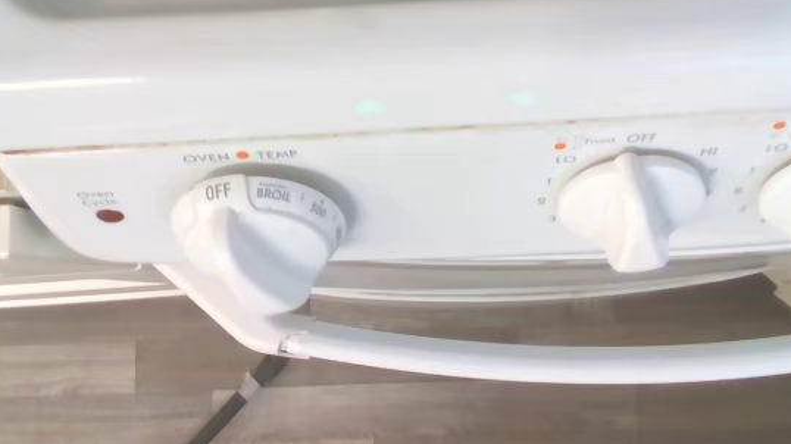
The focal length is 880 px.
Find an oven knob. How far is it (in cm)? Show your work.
Pixel: (259, 231)
Endpoints: (186, 194), (319, 272)
Size in pixels = √((319 − 186)² + (272 − 194)²) = 154 px
Real size ≈ 5.4 cm
Depth = focal length × real size / size in pixels = 880 × 5.4 / 154 = 30.9 cm
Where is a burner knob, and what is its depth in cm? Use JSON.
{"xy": [632, 208], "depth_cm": 28.6}
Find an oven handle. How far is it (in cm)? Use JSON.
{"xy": [577, 359], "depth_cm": 39.1}
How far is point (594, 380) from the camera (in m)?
0.39
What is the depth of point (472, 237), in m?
0.34
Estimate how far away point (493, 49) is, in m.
0.26
